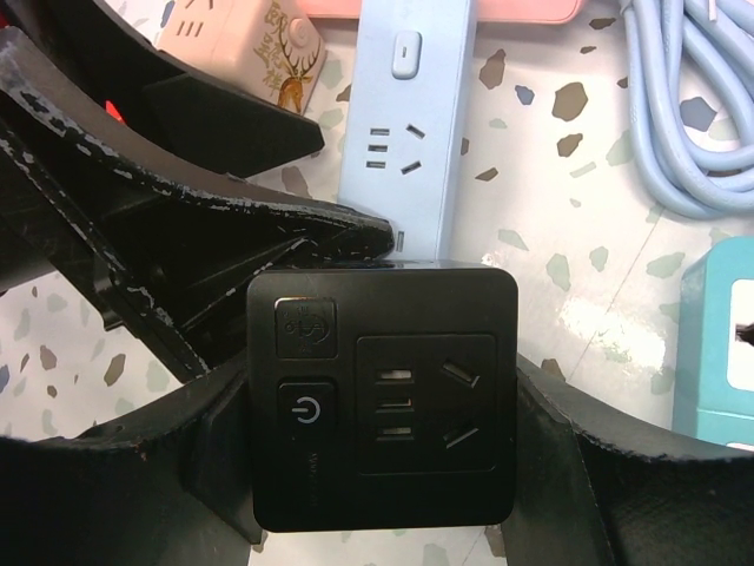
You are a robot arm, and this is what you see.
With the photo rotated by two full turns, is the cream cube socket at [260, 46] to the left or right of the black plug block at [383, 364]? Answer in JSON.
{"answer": "left"}
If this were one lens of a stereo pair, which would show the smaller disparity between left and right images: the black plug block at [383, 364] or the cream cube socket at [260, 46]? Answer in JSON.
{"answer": "the cream cube socket"}
